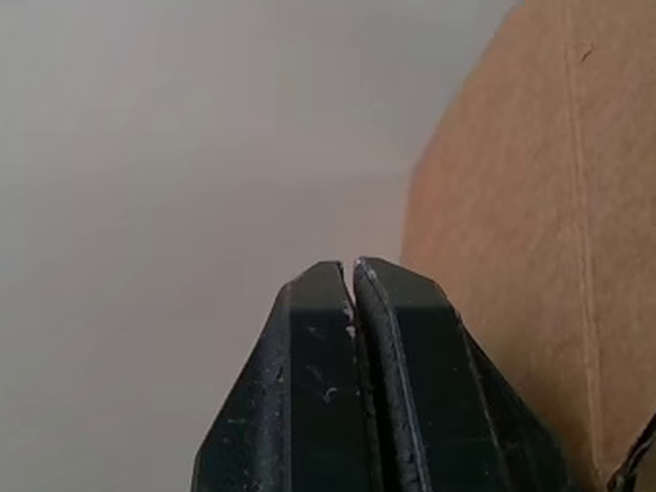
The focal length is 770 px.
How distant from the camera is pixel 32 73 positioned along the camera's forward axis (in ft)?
0.50

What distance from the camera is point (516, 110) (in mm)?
114

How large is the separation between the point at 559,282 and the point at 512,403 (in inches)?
0.75

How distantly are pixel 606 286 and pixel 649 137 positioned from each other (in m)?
0.02

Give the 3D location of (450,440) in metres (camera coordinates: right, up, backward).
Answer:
(0.010, -0.016, -0.063)

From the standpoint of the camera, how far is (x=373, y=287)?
0.268ft

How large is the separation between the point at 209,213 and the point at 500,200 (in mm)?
60

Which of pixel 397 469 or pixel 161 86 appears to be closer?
pixel 397 469

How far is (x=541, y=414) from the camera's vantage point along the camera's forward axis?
78 millimetres

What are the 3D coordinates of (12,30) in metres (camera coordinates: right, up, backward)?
(-0.066, 0.045, -0.157)

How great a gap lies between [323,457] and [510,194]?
0.06 meters

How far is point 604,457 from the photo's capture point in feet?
0.22

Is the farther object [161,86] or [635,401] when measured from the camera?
[161,86]

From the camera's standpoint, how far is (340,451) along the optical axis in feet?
0.20

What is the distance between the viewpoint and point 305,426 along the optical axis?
0.208 ft

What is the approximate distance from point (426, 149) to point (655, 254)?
96 mm

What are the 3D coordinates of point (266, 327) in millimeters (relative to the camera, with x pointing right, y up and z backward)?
(-6, -8, -78)

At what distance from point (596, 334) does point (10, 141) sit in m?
0.11

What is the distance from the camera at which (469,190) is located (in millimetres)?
121

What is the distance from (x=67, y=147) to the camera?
145 millimetres
